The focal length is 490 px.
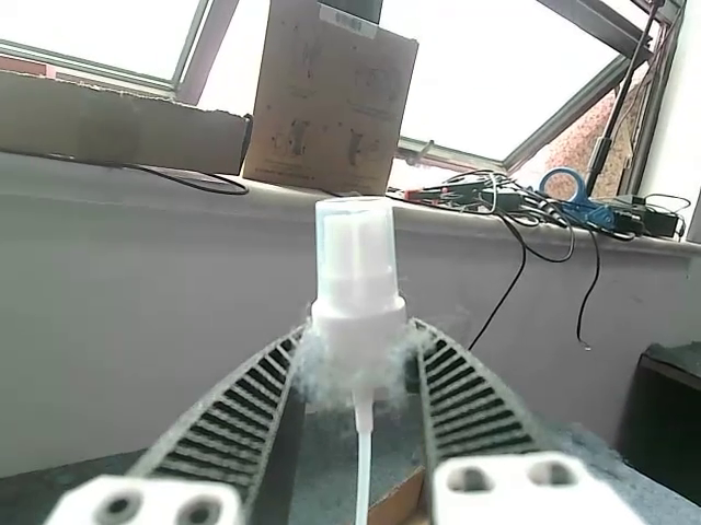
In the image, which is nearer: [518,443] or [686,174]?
[518,443]

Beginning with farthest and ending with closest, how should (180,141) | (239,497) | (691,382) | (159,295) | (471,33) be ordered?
1. (691,382)
2. (471,33)
3. (159,295)
4. (180,141)
5. (239,497)

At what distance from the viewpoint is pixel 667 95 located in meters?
1.55

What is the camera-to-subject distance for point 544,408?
1.02 m

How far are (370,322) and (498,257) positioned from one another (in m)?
0.68

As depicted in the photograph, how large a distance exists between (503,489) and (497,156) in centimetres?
184.5

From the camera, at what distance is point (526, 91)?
1.49 m

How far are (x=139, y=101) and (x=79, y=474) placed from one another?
0.33 metres

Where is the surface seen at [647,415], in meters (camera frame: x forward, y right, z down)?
(1.455, 0.871, 0.450)

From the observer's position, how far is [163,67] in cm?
94.1

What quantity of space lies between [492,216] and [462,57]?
2.281 feet

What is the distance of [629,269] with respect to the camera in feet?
3.53

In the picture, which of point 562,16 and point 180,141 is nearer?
point 180,141

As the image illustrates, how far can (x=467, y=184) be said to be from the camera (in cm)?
77.1

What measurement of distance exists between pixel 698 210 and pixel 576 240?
0.85m

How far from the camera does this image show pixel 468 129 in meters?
1.56

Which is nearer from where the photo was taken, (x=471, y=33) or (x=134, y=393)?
(x=134, y=393)

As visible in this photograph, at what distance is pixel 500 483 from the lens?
0.08 meters

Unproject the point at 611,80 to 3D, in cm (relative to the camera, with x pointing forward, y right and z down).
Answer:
(154.4, 81.1, -56.7)

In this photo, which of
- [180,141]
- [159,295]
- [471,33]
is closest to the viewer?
[180,141]

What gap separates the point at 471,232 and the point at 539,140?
119.2 centimetres

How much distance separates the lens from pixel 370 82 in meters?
0.58

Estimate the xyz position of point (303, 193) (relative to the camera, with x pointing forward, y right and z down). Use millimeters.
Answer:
(509, -49, -72)
